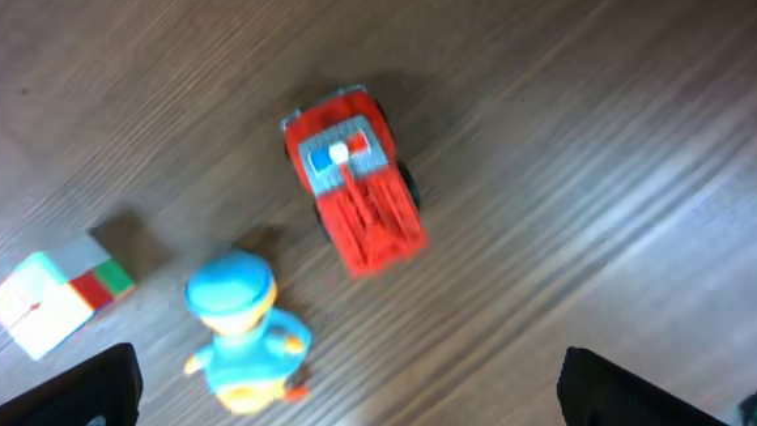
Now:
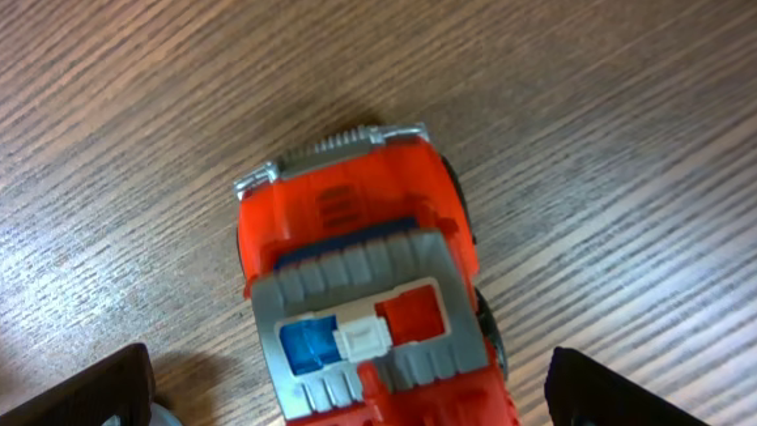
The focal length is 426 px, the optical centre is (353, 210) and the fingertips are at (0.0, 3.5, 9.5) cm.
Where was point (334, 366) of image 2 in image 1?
[330, 167]
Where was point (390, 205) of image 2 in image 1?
[345, 114]
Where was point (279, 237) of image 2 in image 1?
[304, 134]
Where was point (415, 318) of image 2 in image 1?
[356, 143]
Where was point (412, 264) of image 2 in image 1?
[353, 127]
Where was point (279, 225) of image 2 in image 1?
[303, 130]
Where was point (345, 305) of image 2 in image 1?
[331, 142]
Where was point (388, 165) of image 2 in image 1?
[344, 99]
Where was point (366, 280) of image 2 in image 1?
[337, 135]
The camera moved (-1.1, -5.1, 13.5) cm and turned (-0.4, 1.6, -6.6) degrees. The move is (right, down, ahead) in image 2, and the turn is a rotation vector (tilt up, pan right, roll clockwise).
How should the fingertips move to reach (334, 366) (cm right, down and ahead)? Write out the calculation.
Match in image 1: (330, 167)
Lens distortion: small
Without the rotation = (330, 167) rotated by (0.4, -1.6, 6.6) degrees = (323, 161)
Shift in y = 161 - 366 = -205 px
Pixels from centre = 161 - 210 = -49 px
Depth = (focal length × move down - pixels from centre × move ahead) / shift = (426 × (-5.1) - (-49) × 13.5) / (-205) = (-2172.6 - (-661.5)) / (-205) = -1511.1 / (-205) = 7.4 cm
Right of the camera = (x - centre x) × depth / focal length = (334 - 353) × 7.4 / 426 = -0.3 cm
Down from the camera = (y - centre y) × depth / focal length = (366 - 210) × 7.4 / 426 = 2.7 cm
Offset = (right, down, depth) - fingertips = (-0.3, 2.7, 7.4) - (0.0, 3.5, 9.5) = (-0.3, -0.8, -2.1) cm
Would the fingertips close on that exact spot? maybe
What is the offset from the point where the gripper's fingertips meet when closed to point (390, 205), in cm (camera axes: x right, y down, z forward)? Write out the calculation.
Match in image 1: (345, 114)
Lens distortion: small
Without the rotation = (345, 114) rotated by (0.4, -1.6, 6.6) degrees = (344, 110)
Shift in y = 110 - 205 = -95 px
Pixels from centre = 110 - 210 = -100 px
Depth = (focal length × move down - pixels from centre × move ahead) / shift = (426 × (-5.1) - (-100) × 13.5) / (-95) = (-2172.6 - (-1350)) / (-95) = -822.6 / (-95) = 8.7 cm
Right of the camera = (x - centre x) × depth / focal length = (390 - 353) × 8.7 / 426 = 0.8 cm
Down from the camera = (y - centre y) × depth / focal length = (205 - 210) × 8.7 / 426 = -0.1 cm
Offset = (right, down, depth) - fingertips = (0.8, -0.1, 8.7) - (0.0, 3.5, 9.5) = (0.8, -3.6, -0.8) cm
Would the fingertips close on that exact spot? no
